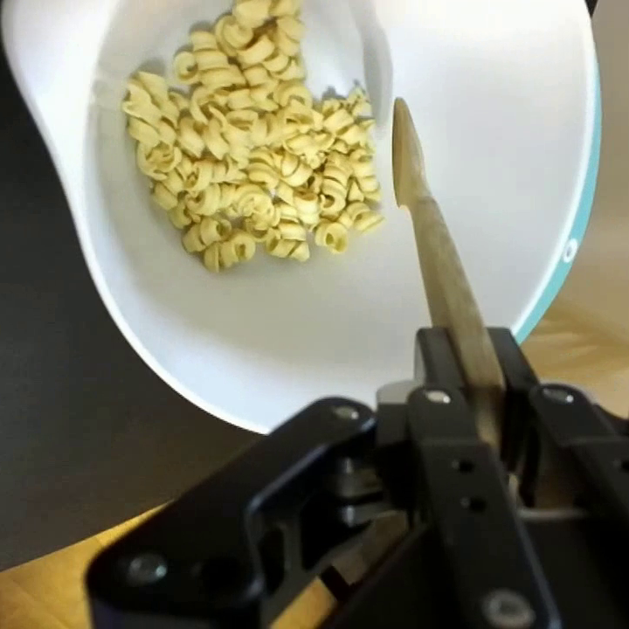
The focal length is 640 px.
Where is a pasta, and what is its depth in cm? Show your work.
Pixel: (253, 151)
Edge pixels: (186, 48), (333, 252)
Size in pixels = sqrt((333 - 186)**2 + (252 - 48)**2) = 251 px
True size ~ 15.9 cm
Distance = focal length * true size / size in pixels = 640 * 15.9 / 251 = 40.5 cm
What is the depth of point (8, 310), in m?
0.385
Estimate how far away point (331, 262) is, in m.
0.446
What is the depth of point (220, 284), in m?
0.412
